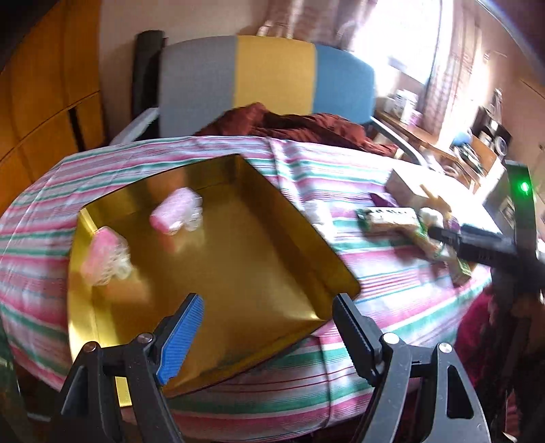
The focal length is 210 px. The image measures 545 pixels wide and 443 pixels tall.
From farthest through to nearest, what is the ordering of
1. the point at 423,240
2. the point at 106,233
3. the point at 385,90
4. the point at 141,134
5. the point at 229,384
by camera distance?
1. the point at 385,90
2. the point at 141,134
3. the point at 423,240
4. the point at 106,233
5. the point at 229,384

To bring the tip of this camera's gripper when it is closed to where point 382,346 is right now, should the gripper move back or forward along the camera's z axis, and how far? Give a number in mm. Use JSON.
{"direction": "back", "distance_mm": 62}

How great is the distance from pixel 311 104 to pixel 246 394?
1.10 meters

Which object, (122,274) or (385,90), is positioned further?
(385,90)

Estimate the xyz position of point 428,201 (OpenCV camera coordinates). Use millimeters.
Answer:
(332, -76, 336)

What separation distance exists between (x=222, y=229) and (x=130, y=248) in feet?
0.44

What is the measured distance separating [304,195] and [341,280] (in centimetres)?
19.4

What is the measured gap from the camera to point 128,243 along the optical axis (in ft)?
0.81

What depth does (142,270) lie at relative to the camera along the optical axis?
223mm

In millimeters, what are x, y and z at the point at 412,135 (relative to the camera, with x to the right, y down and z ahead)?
(802, -571, 857)

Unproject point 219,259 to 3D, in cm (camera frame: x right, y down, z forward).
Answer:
(-5.8, 2.5, 24.7)

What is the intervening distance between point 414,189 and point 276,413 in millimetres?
434

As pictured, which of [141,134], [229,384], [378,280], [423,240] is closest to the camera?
[229,384]

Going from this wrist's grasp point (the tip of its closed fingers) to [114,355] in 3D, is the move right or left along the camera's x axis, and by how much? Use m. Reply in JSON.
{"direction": "left", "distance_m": 0.065}

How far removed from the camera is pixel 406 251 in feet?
0.93

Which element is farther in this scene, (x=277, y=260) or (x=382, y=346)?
(x=277, y=260)

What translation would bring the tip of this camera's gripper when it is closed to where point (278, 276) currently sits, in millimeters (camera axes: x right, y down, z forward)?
(13, 9, 109)

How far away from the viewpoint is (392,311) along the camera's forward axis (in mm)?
213

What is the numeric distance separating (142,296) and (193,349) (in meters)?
0.09

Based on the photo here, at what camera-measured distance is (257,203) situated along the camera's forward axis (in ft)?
1.03

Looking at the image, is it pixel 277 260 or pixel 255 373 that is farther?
pixel 277 260

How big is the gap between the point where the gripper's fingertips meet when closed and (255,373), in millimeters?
97

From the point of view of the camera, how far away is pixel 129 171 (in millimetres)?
365

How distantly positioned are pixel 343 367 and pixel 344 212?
236mm

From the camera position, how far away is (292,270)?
0.25 m

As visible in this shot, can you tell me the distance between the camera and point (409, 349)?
2.42 inches

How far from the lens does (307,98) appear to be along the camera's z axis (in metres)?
0.84
